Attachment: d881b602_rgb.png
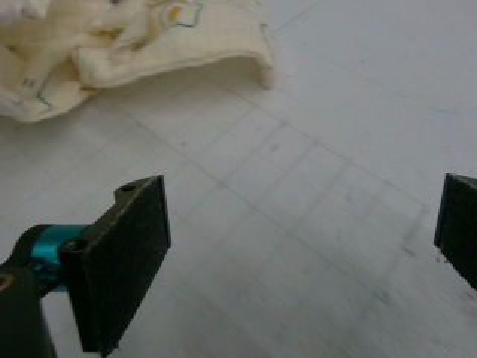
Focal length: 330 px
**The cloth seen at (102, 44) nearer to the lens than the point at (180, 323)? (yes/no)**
no

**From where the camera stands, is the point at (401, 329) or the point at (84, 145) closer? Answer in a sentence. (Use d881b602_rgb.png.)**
For the point at (401, 329) versus the point at (84, 145), closer to the camera is the point at (401, 329).

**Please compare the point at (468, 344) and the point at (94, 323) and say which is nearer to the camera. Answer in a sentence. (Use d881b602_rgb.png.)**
The nearer to the camera, of the point at (468, 344) and the point at (94, 323), is the point at (94, 323).

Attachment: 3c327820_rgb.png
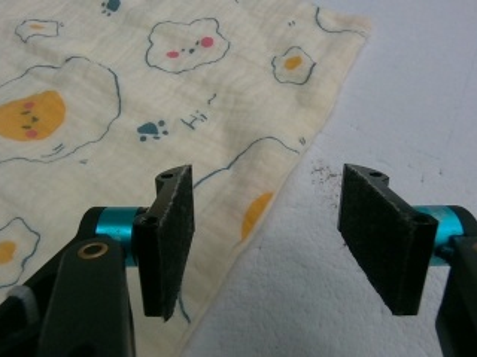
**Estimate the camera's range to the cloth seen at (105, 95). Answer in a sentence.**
In camera coordinates, the cloth seen at (105, 95) has a depth of 17.6 cm.

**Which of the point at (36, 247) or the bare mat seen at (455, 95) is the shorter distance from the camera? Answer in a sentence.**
Comparing the point at (36, 247) with the bare mat seen at (455, 95), the nearer to the camera is the point at (36, 247).

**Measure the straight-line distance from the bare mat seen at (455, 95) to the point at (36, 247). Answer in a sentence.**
The straight-line distance between the bare mat seen at (455, 95) and the point at (36, 247) is 21.6 cm.

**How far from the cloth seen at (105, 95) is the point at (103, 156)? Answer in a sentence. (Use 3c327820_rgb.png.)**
The cloth seen at (105, 95) lies at a distance from the point at (103, 156) of about 4.3 cm.

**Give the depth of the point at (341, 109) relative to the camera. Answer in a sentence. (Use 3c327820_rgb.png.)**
Judging by eye, the point at (341, 109) is 16.9 cm from the camera.

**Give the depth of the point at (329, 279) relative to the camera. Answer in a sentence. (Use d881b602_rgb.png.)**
The point at (329, 279) sits 12.0 cm from the camera.

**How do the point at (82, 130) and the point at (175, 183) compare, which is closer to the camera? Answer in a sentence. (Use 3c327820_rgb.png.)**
Between the point at (82, 130) and the point at (175, 183), the one that comes first in depth is the point at (175, 183).

